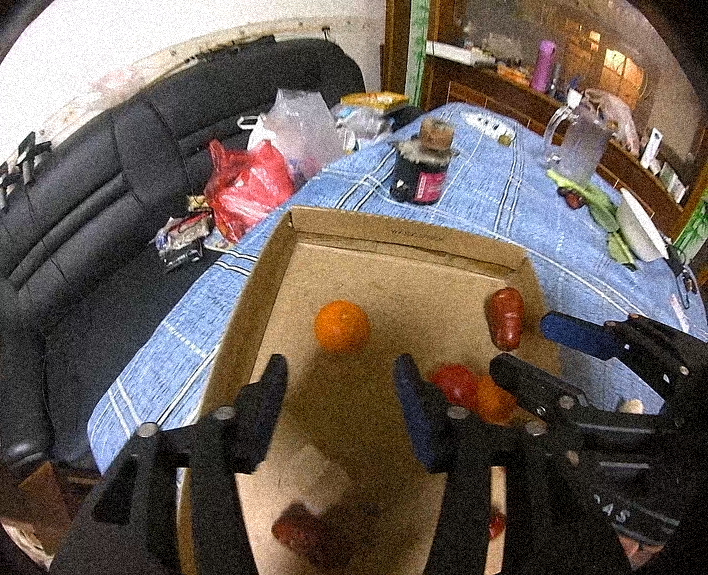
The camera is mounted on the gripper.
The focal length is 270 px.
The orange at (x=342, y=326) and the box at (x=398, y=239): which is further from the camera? the box
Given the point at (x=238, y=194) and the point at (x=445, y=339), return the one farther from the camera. the point at (x=238, y=194)
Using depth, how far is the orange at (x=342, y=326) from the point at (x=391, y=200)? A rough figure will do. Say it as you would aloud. seven inches
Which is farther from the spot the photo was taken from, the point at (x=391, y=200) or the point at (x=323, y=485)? the point at (x=391, y=200)
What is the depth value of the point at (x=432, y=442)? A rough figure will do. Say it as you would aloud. three inches
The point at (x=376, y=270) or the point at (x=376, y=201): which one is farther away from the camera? the point at (x=376, y=201)
